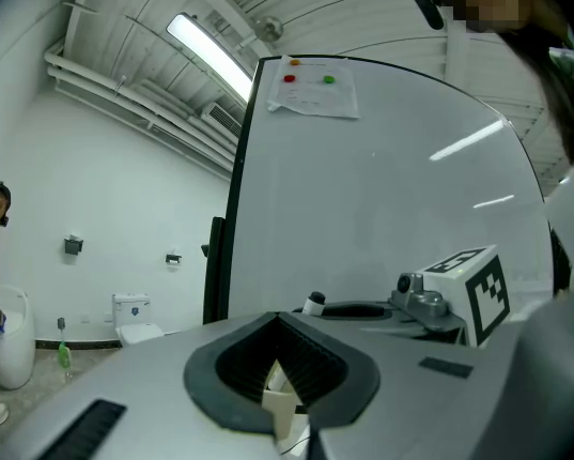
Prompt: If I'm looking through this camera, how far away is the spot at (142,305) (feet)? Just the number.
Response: 3.9

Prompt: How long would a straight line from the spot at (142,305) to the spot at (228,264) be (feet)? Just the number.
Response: 5.9

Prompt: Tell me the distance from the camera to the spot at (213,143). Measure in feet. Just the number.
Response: 6.4

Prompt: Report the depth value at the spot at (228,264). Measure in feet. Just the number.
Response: 0.8

